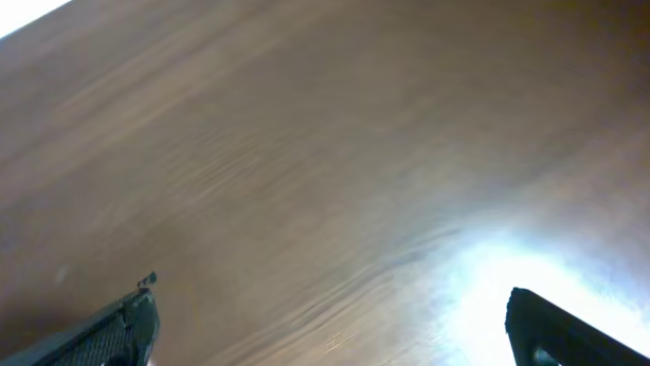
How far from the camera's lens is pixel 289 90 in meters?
0.362

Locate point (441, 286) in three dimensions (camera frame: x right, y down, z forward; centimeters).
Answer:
(12.4, 11.0, 36.4)

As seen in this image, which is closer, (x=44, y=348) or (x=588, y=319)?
(x=44, y=348)

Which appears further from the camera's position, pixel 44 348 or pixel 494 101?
pixel 494 101

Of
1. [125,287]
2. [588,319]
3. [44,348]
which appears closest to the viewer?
[44,348]

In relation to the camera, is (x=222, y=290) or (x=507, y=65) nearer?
(x=222, y=290)

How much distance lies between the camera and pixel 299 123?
361mm

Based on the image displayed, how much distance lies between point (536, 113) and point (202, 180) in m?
0.370

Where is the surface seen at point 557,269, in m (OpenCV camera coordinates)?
(0.254, 0.095, 0.374)

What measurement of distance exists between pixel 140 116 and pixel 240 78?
0.361 ft

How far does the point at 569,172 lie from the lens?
38.1 cm

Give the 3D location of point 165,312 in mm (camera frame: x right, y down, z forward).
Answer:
(-160, 130, 341)

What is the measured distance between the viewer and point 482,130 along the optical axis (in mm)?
376

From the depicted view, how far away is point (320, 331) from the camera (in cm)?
35.2

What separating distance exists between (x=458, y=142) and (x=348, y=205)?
0.456 ft

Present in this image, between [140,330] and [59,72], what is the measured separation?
374 millimetres

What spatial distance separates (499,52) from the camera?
382 millimetres

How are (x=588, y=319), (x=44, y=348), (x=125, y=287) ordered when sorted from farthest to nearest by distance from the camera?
1. (x=588, y=319)
2. (x=125, y=287)
3. (x=44, y=348)

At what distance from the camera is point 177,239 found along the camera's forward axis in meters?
0.345

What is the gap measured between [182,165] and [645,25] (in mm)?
544

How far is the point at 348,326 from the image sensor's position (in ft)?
1.162

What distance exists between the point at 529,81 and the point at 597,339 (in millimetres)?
389

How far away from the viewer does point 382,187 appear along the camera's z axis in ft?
1.195
